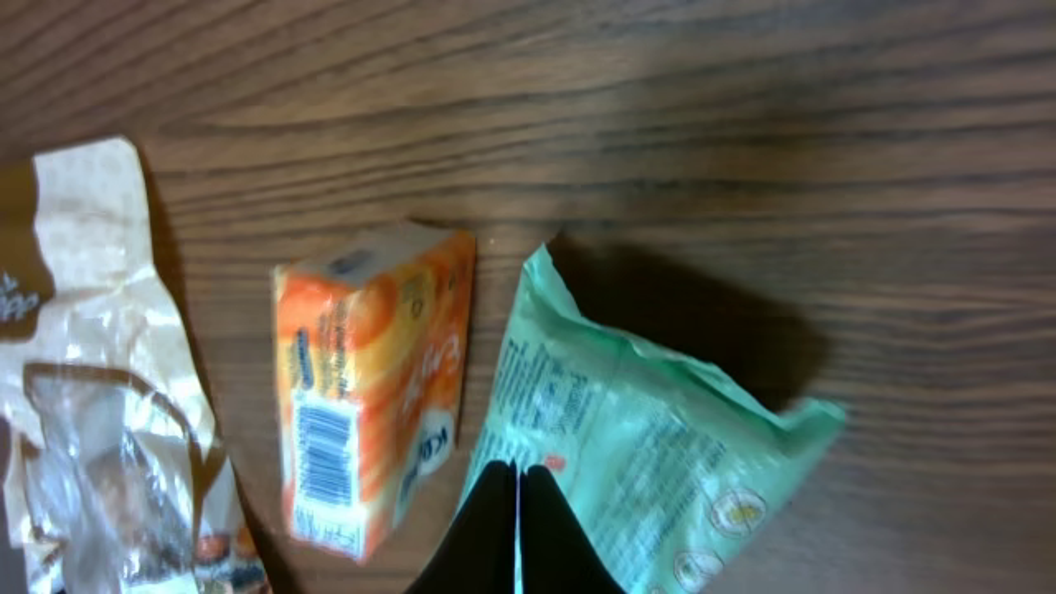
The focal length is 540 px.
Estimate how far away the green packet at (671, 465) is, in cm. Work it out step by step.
Actual size ≈ 7.0 cm
Endpoints: (497, 370), (768, 518)
Size in pixels = sqrt((768 - 497)^2 + (518 - 370)^2) = 309 px
Distance = focal length * actual size / size in pixels = 540 * 7.0 / 309 = 12.2 cm
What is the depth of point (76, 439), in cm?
19.8
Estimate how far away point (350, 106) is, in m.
0.15
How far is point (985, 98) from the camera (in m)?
0.10
